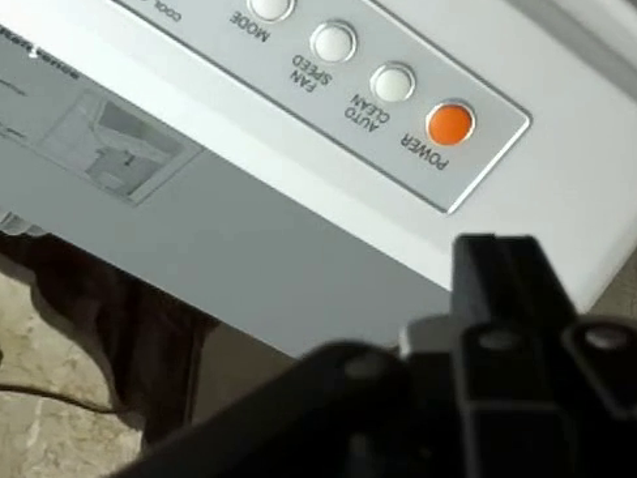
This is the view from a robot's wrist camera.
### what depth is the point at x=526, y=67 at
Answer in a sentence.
That's 330 millimetres.

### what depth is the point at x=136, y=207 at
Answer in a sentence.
That's 402 millimetres.

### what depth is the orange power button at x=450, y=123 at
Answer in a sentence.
That's 336 millimetres.

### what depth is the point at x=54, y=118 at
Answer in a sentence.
That's 365 millimetres.

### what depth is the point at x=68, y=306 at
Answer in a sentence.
That's 851 millimetres.

